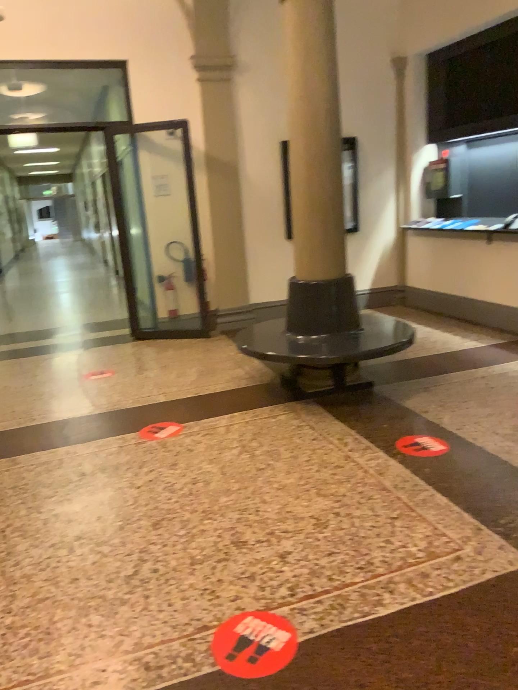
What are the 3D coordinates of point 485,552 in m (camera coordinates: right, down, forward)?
(0.91, 0.86, 2.29)

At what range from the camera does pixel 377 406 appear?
12.9 feet

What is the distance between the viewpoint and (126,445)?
362cm

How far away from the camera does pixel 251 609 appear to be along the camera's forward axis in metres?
2.09

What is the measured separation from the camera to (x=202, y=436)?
12.0ft

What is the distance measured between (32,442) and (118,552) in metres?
1.56

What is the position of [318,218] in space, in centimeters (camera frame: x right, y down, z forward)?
(43, -85, 408)

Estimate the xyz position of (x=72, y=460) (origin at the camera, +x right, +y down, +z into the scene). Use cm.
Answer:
(-111, 74, 344)

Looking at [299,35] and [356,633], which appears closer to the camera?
[356,633]

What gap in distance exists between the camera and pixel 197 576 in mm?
2287

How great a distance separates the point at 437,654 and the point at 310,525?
0.85 m

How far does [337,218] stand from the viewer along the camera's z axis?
4.14m

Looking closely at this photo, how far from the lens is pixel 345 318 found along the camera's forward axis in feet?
13.9

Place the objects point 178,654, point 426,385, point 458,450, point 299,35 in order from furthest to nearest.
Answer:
point 426,385 → point 299,35 → point 458,450 → point 178,654

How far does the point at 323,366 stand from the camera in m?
4.16

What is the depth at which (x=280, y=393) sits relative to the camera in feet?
14.1

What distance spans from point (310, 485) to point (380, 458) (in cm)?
48

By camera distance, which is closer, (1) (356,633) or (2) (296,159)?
(1) (356,633)

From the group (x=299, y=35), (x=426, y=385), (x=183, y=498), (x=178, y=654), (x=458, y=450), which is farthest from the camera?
(x=426, y=385)

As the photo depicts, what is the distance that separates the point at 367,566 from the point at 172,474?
1.28 m

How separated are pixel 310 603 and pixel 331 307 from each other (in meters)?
2.42

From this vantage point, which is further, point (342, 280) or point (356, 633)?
point (342, 280)

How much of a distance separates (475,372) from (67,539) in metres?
3.28
